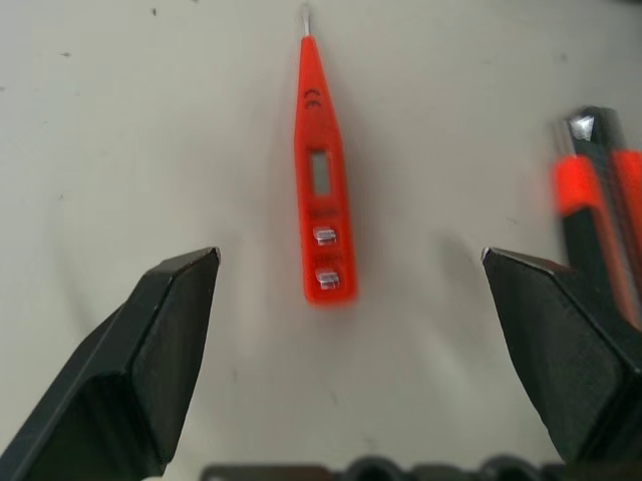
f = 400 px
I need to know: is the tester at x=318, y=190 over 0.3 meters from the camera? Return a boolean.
False

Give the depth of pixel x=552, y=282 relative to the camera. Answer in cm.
Approx. 7.5 centimeters.

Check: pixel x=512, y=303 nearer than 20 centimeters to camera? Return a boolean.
True

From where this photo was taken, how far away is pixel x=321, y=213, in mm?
Approx. 139 millimeters.

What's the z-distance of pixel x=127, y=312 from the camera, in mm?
Approx. 68 millimeters.

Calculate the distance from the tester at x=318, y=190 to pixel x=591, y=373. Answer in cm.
Approx. 9.8 centimeters.

